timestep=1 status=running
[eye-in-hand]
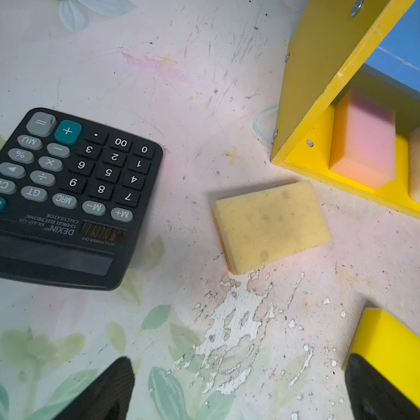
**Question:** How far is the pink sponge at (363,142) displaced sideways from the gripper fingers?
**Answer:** right by 15.5 cm

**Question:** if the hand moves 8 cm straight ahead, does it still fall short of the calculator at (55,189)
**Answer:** yep

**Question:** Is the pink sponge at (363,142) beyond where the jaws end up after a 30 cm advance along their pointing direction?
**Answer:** nope

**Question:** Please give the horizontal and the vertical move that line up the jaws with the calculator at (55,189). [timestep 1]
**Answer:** left by 14.4 cm, up by 3.0 cm

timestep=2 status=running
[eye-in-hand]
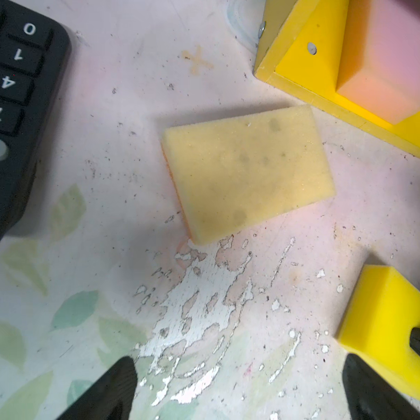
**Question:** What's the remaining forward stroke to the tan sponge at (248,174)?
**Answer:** roughly 9.6 cm

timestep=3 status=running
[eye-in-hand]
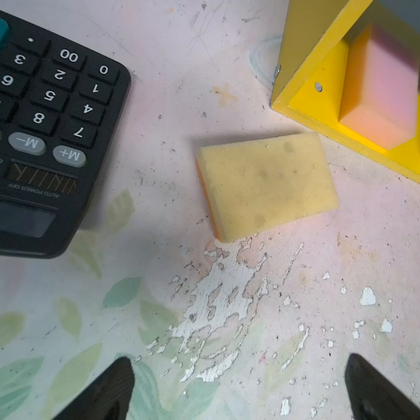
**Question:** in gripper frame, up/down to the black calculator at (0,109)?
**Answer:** up by 8.5 cm

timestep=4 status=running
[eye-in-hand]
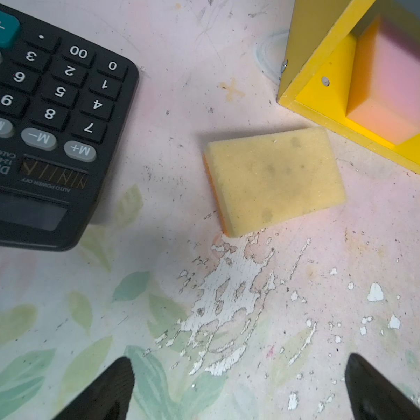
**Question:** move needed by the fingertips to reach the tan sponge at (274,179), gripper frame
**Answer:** right by 3.4 cm, up by 3.5 cm, forward by 12.7 cm

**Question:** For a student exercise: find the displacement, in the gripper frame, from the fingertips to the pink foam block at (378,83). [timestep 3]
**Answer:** right by 14.0 cm, up by 10.3 cm, forward by 19.8 cm

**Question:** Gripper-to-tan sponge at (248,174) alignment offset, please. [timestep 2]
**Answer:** right by 0.9 cm, up by 4.7 cm

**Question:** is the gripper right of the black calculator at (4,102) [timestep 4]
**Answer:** yep

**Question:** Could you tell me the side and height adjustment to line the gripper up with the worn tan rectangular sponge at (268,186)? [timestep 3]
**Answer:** right by 2.8 cm, up by 3.1 cm

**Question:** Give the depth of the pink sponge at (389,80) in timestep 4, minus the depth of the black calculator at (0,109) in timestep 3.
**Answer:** 8.9 cm

